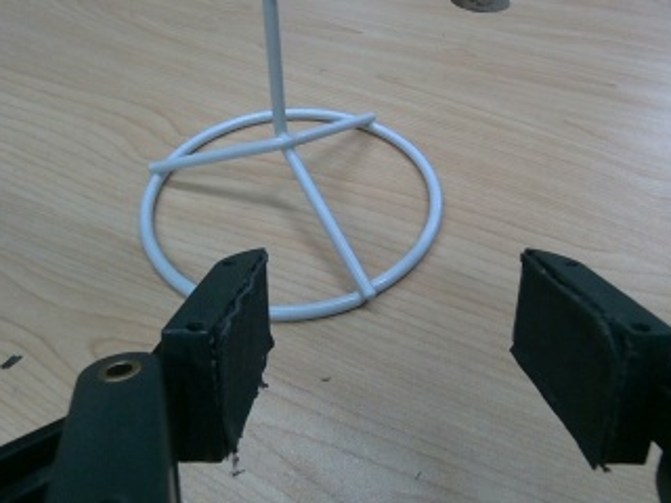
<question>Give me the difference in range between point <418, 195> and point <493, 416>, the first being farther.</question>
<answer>About 2.7 inches further away.</answer>
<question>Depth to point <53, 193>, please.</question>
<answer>Estimated at 8.6 inches.</answer>
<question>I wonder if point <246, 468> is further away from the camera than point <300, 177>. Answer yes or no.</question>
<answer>no</answer>
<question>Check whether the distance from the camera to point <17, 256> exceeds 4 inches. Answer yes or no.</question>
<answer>yes</answer>
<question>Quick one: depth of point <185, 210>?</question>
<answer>It's 8.3 inches away.</answer>
